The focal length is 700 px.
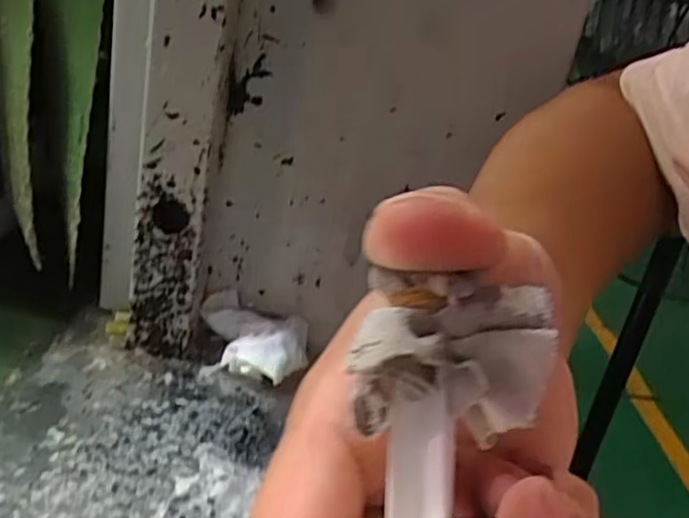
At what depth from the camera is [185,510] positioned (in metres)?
0.33

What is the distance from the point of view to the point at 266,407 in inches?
16.52

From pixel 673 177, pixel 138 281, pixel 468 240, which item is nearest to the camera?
pixel 468 240

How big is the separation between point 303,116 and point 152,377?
182 millimetres

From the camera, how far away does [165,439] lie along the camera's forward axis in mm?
377

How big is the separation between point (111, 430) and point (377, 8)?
27.7 cm

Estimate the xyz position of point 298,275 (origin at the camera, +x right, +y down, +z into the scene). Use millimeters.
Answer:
(-31, 11, 467)

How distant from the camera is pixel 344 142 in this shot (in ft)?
1.43

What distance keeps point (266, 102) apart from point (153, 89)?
0.232 ft

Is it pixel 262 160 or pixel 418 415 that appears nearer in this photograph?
pixel 418 415

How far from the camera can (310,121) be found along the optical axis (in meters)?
0.43

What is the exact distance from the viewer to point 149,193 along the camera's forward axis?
405 mm

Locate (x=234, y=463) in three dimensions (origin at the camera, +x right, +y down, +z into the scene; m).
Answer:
(-0.057, 0.107, 0.368)

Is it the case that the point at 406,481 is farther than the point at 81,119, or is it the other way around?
the point at 81,119

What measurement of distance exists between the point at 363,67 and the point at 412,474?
1.122 ft

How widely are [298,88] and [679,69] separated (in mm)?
205

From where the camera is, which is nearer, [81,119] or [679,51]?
[679,51]

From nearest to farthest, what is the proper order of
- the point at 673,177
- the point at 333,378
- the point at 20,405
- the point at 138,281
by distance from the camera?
1. the point at 333,378
2. the point at 673,177
3. the point at 20,405
4. the point at 138,281

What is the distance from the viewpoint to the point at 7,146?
0.46m

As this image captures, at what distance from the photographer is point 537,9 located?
479 millimetres

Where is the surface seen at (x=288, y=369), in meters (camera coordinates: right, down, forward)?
(-0.035, 0.069, 0.441)

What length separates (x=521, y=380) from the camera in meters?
0.12

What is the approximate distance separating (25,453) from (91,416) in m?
0.04
